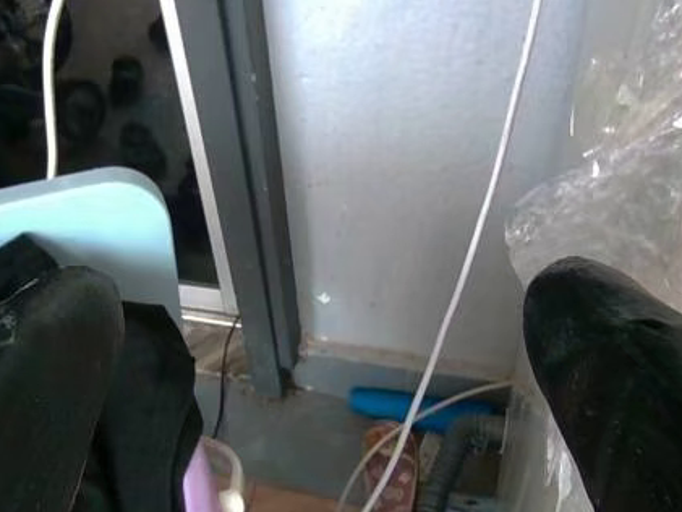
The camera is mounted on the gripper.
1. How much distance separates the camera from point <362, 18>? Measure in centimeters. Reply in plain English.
73.3 cm or so.
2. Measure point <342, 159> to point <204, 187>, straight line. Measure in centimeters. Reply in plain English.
About 24.1 cm, straight-line.
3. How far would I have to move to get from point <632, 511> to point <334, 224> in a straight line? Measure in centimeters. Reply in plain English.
It comes to 84.2 cm.
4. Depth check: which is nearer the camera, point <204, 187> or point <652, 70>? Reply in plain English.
That would be point <652, 70>.
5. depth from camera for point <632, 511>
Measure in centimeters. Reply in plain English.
Its depth is about 7.6 cm.
